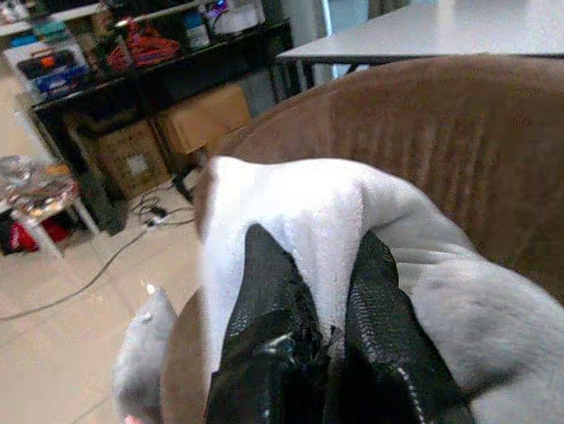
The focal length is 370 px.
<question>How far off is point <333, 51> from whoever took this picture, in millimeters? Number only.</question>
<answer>967</answer>
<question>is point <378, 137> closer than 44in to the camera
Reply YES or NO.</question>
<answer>YES</answer>
